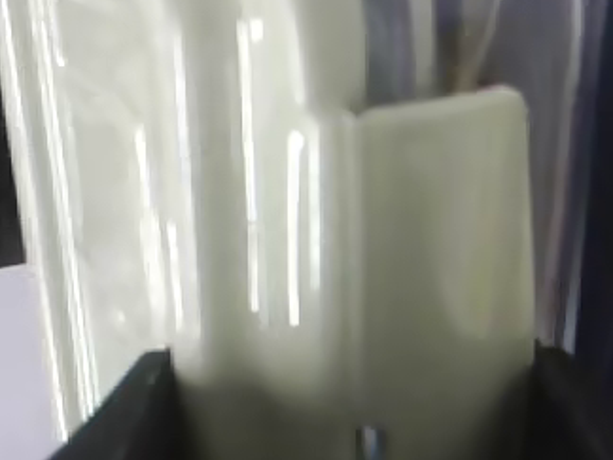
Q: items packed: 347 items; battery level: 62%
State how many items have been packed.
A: 347 items have been packed.
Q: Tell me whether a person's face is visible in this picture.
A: No, there is no face in view.
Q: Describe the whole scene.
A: This is a blurry close-up of smooth, pale off-white surfaces with bright streaks of reflected light. Clear, shiny plastic appears around them, and dark shapes that look like gripper parts show at the bottom corners.
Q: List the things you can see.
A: Glossy pale off-white objects, clear shiny plastic, dark gripper parts
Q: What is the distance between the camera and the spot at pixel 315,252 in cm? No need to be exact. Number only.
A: 9
